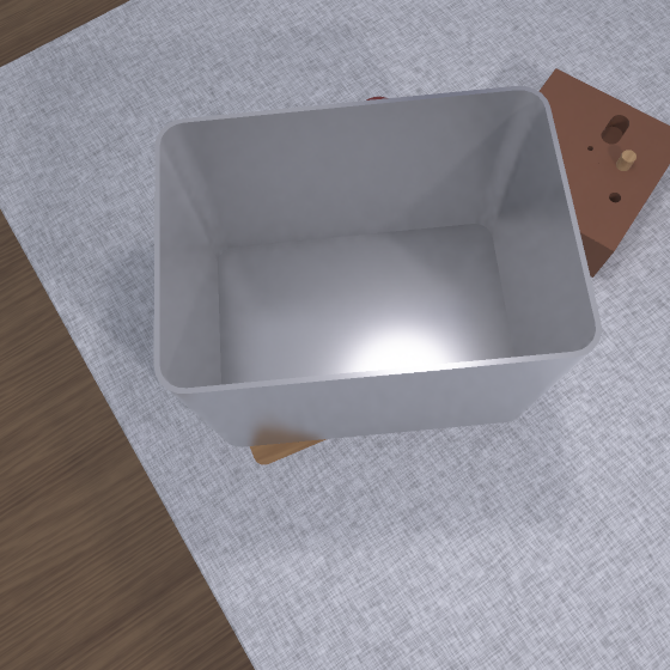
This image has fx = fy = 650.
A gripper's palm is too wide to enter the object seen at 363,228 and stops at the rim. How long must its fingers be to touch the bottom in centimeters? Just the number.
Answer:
19
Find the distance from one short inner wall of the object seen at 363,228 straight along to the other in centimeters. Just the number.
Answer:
27
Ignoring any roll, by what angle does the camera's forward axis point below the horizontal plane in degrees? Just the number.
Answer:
71
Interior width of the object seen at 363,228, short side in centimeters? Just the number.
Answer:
19
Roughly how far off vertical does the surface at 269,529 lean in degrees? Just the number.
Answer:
90
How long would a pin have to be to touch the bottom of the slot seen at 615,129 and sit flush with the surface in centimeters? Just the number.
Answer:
2
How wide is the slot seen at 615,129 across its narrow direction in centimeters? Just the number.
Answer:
2
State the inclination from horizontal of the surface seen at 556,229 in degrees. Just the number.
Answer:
90
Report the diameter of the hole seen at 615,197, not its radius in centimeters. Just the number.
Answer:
1
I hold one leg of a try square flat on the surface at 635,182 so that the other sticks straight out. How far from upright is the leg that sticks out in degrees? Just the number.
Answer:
0
